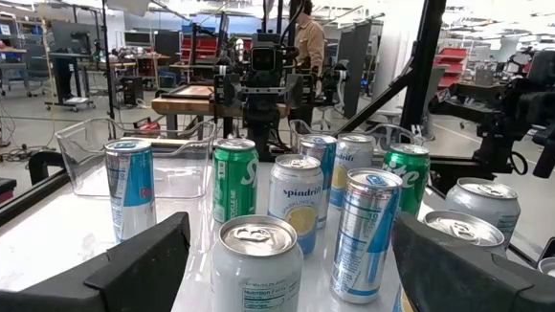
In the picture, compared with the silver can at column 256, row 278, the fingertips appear higher.
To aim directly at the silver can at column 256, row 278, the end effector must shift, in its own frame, down.
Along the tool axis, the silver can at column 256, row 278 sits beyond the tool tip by 7.0 cm.
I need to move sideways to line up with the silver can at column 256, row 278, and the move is 1.5 cm left.
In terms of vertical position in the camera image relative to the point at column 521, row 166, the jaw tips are further down.
